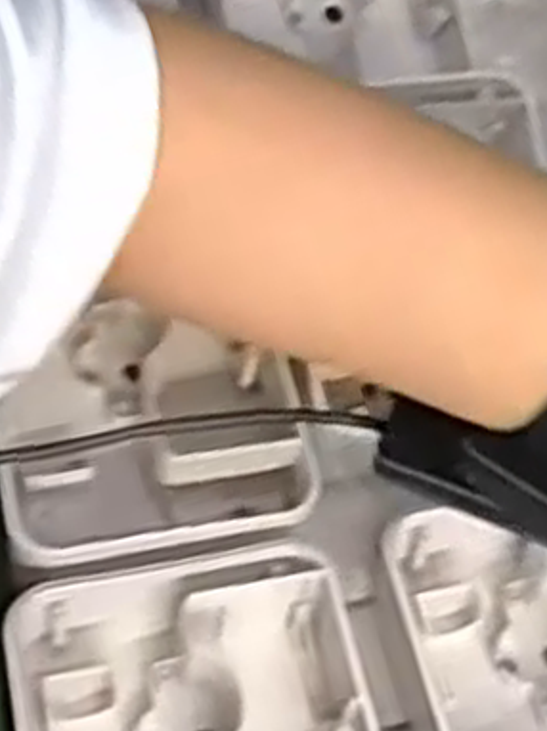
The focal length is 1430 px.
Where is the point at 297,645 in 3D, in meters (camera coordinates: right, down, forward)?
(0.008, 0.088, 0.460)

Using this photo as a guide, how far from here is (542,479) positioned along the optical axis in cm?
34.4

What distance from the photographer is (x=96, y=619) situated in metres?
0.455

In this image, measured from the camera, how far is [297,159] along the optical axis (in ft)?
1.033

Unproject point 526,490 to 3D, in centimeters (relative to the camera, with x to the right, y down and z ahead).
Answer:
(6.2, 3.0, 34.8)

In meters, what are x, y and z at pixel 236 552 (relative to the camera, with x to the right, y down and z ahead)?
(-0.011, 0.056, 0.442)

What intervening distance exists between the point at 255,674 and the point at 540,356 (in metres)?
0.174

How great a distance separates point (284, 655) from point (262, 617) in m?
0.014

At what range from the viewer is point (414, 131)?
323 millimetres

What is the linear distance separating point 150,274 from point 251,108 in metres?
0.046

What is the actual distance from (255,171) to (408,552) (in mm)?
197

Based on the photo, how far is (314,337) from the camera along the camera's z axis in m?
0.336

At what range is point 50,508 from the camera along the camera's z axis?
0.473 meters

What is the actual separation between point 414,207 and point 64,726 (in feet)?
0.689

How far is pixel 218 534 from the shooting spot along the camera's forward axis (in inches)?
17.64

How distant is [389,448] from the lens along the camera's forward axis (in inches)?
14.30

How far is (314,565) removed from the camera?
44.2 centimetres
